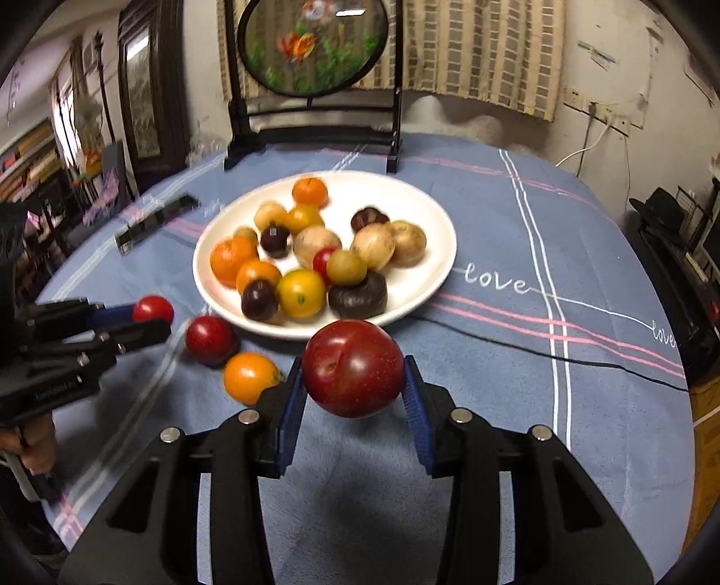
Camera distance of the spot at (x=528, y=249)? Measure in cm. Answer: 26.6 cm
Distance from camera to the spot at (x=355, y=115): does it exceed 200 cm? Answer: No
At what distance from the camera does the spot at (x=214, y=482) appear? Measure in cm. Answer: 4.8 cm
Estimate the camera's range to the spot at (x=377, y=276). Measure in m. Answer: 0.207 m
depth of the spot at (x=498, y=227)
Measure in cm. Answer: 29.6 cm
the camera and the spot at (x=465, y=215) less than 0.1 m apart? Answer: No
